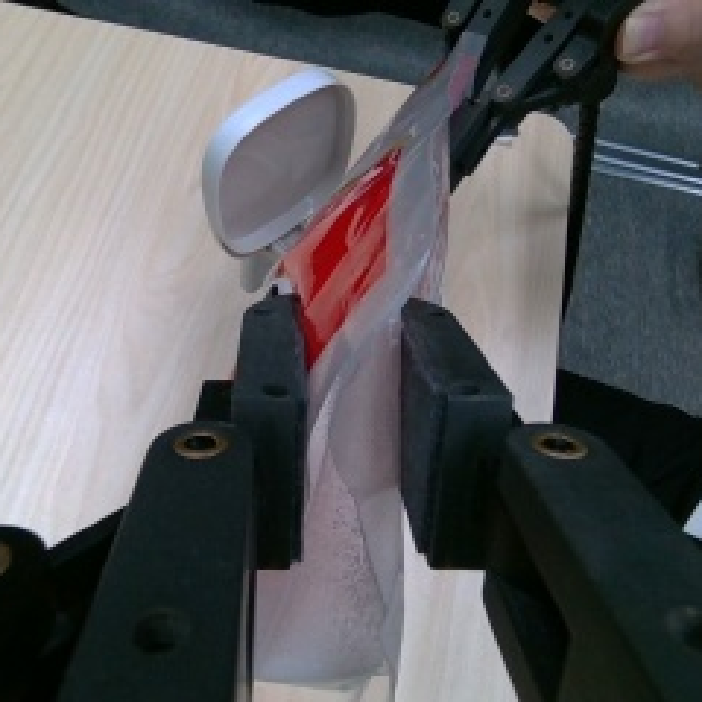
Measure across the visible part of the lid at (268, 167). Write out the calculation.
True size ~ 7.6 cm
Edge pixels: (215, 228), (341, 86)
Size in the image = sqrt((341 - 215)**2 + (228 - 86)**2) = 190 px
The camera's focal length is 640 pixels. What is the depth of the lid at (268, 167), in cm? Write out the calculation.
Depth = focal length * true size / size in the image = 640 * 7.6 / 190 = 25.6 cm
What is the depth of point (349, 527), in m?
0.101
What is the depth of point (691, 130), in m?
1.318
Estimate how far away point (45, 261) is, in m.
0.411
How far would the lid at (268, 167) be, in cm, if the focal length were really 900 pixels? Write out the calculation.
Depth = focal length * true size / size in the image = 900 * 7.6 / 190 = 36.0 cm
